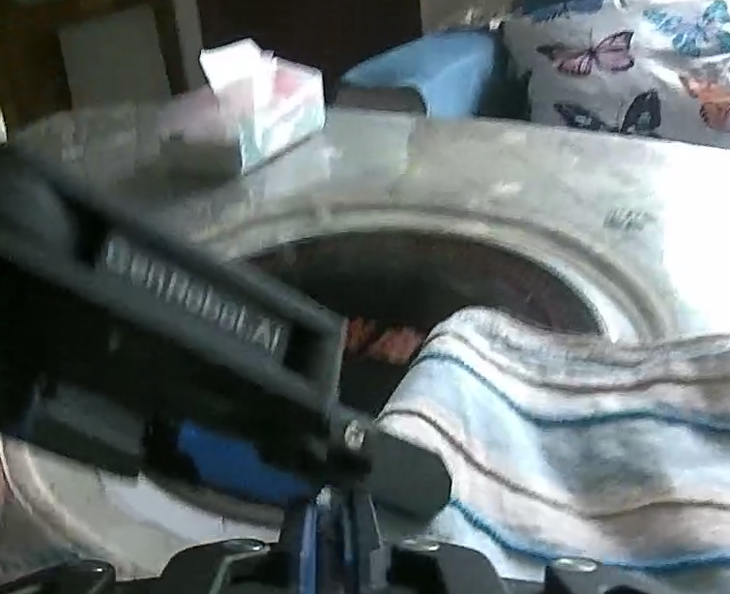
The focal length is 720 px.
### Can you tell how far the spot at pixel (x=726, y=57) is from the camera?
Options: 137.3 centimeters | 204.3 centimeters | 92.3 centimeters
137.3 centimeters

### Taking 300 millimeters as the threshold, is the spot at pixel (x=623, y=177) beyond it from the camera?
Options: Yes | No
Yes

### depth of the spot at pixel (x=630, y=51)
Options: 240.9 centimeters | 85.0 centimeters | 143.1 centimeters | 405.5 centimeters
143.1 centimeters

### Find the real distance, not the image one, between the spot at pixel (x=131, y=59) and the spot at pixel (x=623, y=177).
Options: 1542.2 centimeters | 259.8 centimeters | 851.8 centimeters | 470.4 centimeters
259.8 centimeters

